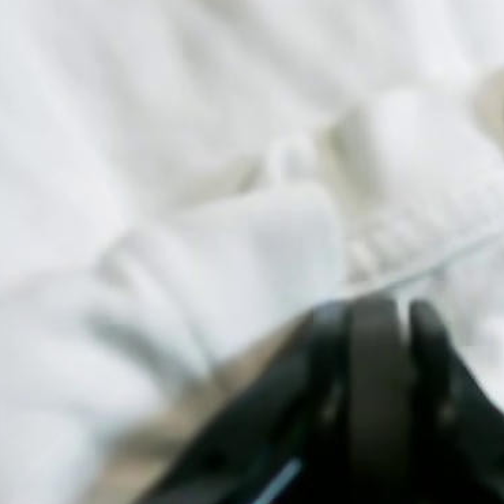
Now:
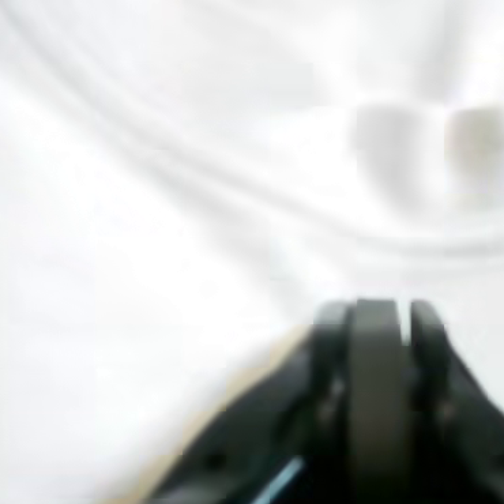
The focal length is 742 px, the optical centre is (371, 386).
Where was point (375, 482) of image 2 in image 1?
moved
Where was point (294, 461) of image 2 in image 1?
on the gripper
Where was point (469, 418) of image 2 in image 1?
on the gripper
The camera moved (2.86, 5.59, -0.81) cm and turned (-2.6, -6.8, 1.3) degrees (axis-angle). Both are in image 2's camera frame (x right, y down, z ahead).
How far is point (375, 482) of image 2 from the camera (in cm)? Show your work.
In image 1: it moved, so can't triangulate
Estimated depth ≈ 9.7 cm
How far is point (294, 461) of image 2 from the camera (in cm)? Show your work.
In image 1: it moves with the camera, so can't triangulate
Estimated depth ≈ 8.8 cm
